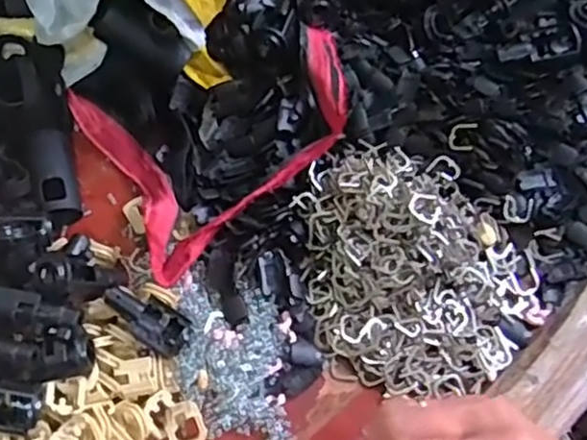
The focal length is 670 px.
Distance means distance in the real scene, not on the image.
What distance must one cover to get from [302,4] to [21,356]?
0.292 m

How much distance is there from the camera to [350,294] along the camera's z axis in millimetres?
417

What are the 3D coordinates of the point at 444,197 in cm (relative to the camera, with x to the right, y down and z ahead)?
(9.8, -1.5, 44.2)

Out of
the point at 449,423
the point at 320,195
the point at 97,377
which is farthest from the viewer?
the point at 320,195

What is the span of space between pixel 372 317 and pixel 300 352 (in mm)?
49

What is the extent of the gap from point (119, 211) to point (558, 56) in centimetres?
30.8

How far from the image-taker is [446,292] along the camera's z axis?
1.391 ft

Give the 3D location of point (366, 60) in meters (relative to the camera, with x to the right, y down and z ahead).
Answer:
(0.051, -0.111, 0.471)

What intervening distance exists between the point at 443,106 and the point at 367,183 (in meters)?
0.084

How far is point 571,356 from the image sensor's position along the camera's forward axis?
39.9cm

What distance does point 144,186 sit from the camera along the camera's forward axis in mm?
454

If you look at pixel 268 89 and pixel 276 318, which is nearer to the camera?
pixel 276 318

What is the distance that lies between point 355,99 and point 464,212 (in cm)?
10.5

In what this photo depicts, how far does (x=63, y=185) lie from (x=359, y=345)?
21.4cm

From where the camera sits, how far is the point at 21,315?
351mm

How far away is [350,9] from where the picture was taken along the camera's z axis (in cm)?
48.8

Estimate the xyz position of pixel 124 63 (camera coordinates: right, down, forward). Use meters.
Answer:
(-0.116, -0.107, 0.455)

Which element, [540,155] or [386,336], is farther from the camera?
[540,155]

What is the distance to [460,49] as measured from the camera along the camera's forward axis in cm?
47.1

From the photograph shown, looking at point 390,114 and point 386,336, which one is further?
point 390,114

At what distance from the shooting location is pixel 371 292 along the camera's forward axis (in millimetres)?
410

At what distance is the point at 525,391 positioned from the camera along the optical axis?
39.0 centimetres

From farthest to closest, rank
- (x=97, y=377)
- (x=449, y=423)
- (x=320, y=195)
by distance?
(x=320, y=195) > (x=97, y=377) > (x=449, y=423)
